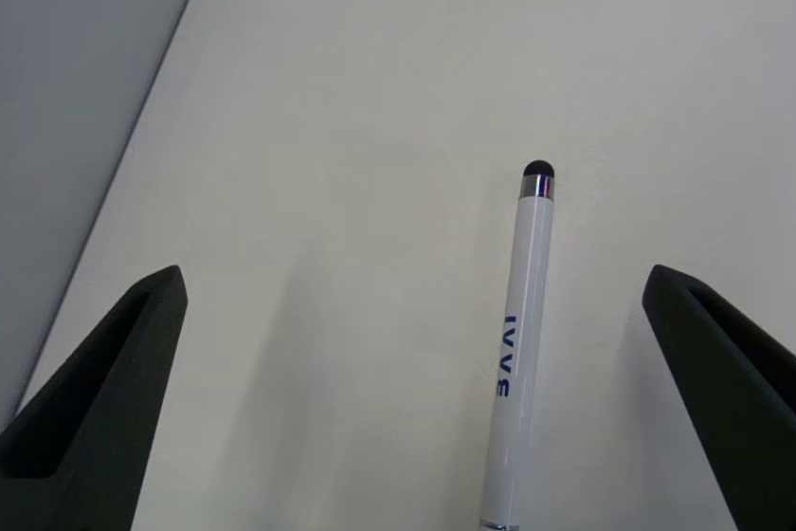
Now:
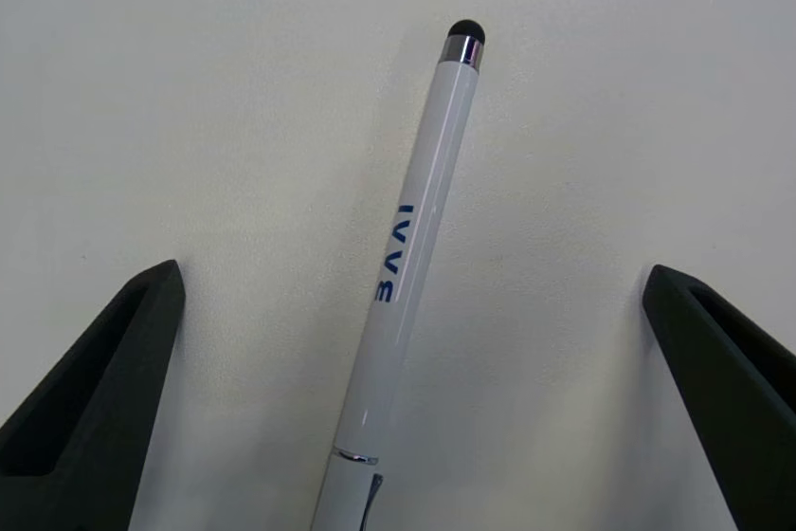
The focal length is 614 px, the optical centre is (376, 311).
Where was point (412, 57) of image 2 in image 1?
[499, 197]
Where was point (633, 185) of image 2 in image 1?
[710, 265]
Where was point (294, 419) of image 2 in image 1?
[447, 501]
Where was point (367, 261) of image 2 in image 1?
[487, 365]
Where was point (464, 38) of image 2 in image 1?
[536, 177]
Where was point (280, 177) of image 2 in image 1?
[409, 309]
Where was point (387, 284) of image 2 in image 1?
[504, 382]
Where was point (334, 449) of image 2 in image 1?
[481, 522]
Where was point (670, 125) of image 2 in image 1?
[735, 207]
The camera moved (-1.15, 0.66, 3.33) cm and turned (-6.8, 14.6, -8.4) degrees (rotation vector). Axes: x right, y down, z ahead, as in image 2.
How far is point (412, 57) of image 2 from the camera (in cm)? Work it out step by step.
Match in image 1: (499, 197)
Lens distortion: small
With the camera's turn undone = (499, 197) rotated by (6.8, -14.6, 8.4) degrees = (363, 131)
Parallax in y = 131 - 57 = 74 px
Pixels from centre = 131 - 311 = -180 px
Depth = (focal length · move down - pixels from centre · move ahead) / parallax = (614 · 0.66 - (-180) · 3.33) / 74 = (405.24 - (-599.4)) / 74 = 1004.64 / 74 = 13.6 cm
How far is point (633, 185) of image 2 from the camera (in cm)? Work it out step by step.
Match in image 1: (710, 265)
Lens distortion: small
With the camera's turn undone = (710, 265) rotated by (6.8, -14.6, 8.4) degrees = (539, 233)
Parallax in x = 539 - 633 = -94 px
Pixels from centre = 539 - 376 = 163 px
Depth = (focal length · move right - pixels from centre · move ahead) / parallax = (614 · (-1.15) - 163 · 3.33) / (-94) = (-706.1 - 542.79) / (-94) = -1248.89 / (-94) = 13.3 cm
